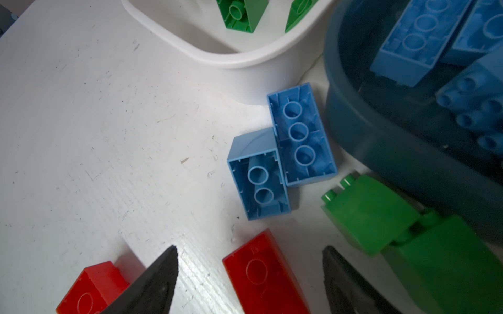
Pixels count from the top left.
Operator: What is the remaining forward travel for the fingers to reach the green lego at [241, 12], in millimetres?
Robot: The green lego at [241, 12]: 138 mm.
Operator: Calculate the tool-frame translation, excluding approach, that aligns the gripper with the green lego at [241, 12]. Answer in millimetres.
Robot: The gripper should go 6 mm to the left and 124 mm up.
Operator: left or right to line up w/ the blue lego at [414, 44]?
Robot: I'm going with right.
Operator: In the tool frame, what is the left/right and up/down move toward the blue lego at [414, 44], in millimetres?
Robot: The in-plane displacement from the gripper axis to the blue lego at [414, 44] amounts to 112 mm to the right and 96 mm up.
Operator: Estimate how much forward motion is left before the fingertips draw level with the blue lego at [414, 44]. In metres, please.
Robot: Roughly 0.074 m ahead of the tips.
